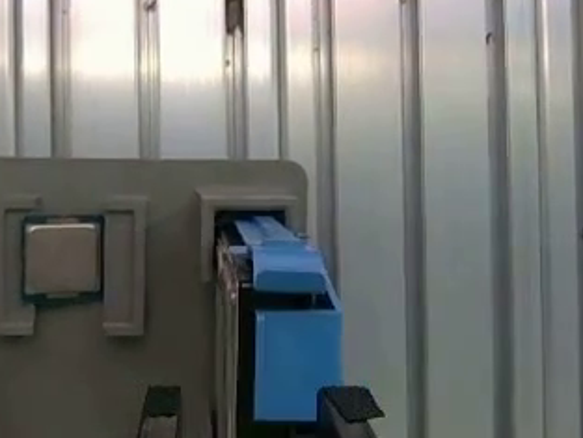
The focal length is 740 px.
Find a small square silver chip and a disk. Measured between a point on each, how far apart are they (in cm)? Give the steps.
Small square silver chip: at (64, 260), depth ≈ 31.6 cm
Disk: at (276, 315), depth ≈ 17.5 cm
Offset in the image plane ≈ 7.8 cm
Depth offset = 31.6 - 17.5 = 14.1 cm
Total distance = sqrt(offset in the image plane^2 + depth offset^2) = sqrt(7.8^2 + 14.1^2) = 16.1 cm
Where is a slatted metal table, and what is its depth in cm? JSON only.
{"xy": [546, 241], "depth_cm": 33.9}
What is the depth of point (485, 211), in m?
0.338
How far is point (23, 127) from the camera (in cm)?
33.6
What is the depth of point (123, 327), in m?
0.315
